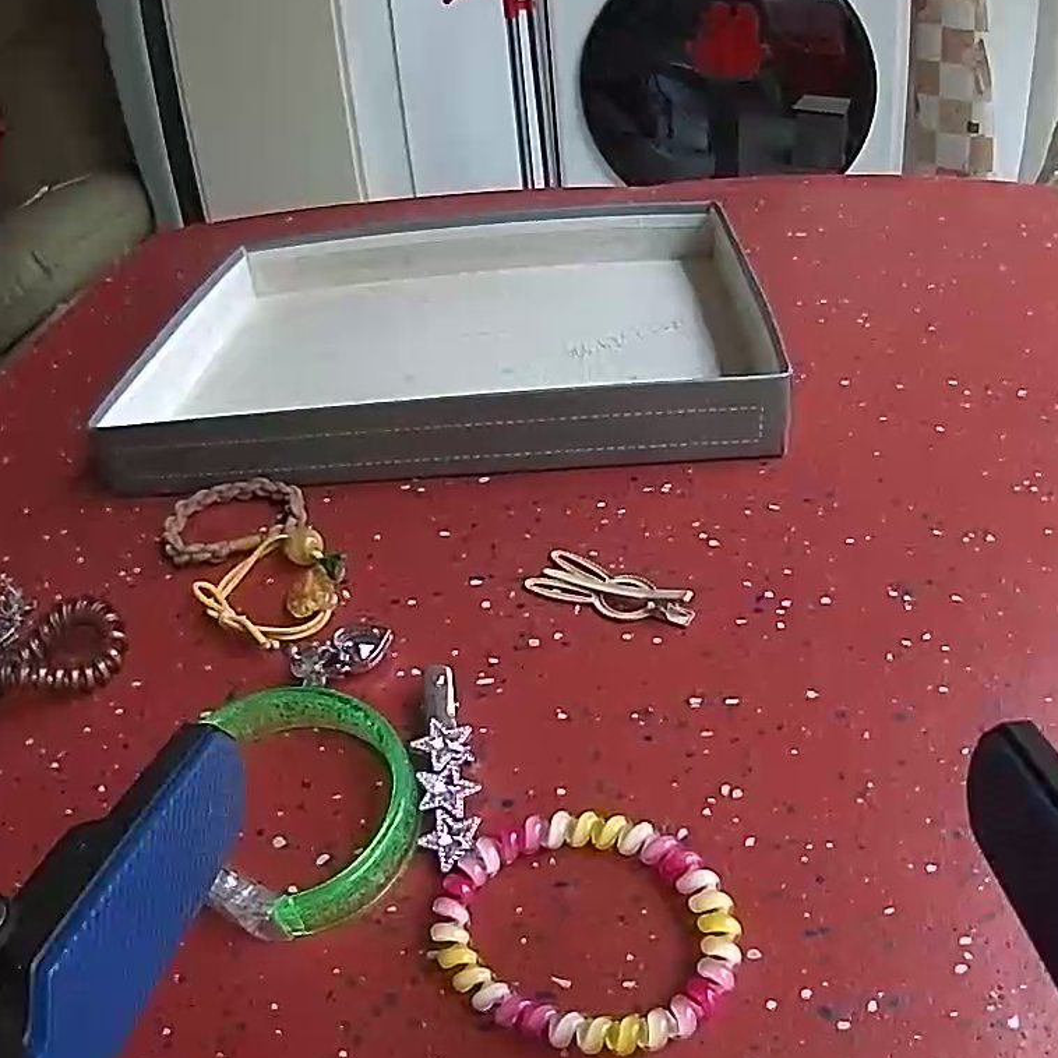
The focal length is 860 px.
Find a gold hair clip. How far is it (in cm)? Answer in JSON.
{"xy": [613, 589], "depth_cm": 27.7}
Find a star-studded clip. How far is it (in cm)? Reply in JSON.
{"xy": [448, 785], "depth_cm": 21.3}
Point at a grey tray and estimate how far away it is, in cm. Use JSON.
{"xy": [459, 429], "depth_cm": 32.4}
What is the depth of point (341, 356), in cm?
42.3
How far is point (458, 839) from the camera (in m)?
0.202
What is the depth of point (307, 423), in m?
0.320
